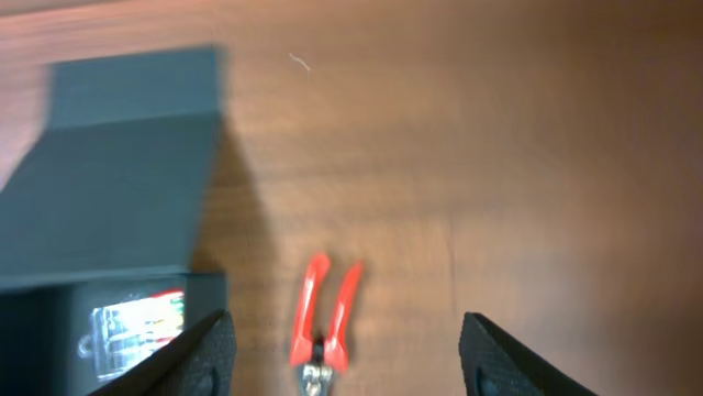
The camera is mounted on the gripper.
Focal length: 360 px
ok so point (70, 123) and point (643, 249), which one is further away from the camera in this shot Point (70, 123).
Checking: how far is point (86, 88) from my camera right now (cm)? 39.0 centimeters.
Depth to point (167, 150), please. I need it in cm. 35.3 centimeters.
